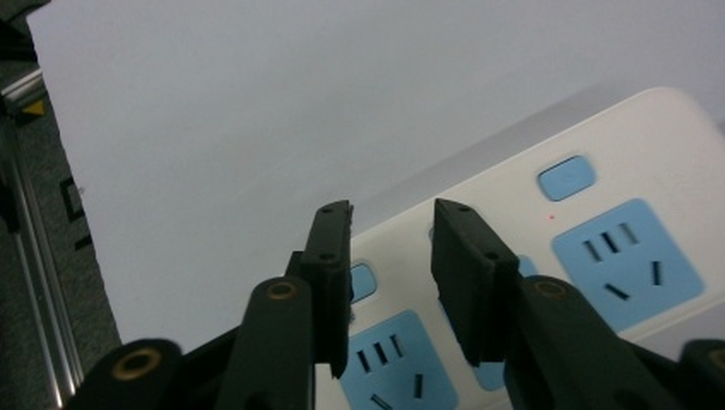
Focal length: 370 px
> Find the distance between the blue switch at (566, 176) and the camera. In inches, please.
5.0
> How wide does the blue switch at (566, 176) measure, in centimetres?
1.2
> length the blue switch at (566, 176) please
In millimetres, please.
19
